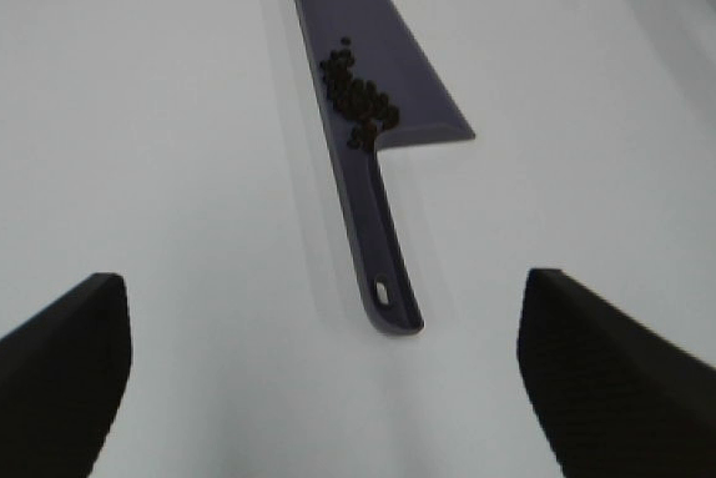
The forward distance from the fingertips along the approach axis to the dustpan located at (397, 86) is 38.3 cm.
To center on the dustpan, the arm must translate right.
